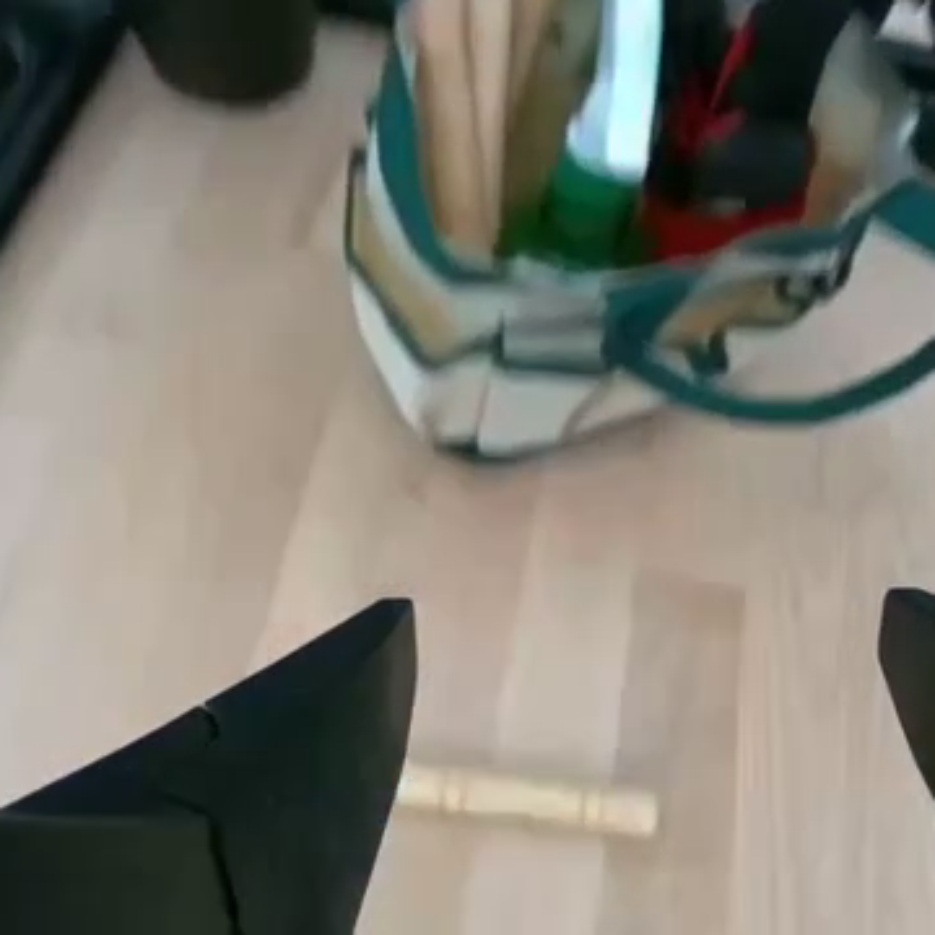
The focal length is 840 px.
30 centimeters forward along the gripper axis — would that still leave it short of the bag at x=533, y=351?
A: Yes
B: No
B
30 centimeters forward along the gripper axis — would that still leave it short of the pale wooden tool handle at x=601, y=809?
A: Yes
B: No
B
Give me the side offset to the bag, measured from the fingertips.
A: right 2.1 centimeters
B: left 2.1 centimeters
B
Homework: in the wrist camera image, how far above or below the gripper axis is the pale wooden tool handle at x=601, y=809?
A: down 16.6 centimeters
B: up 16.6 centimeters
A
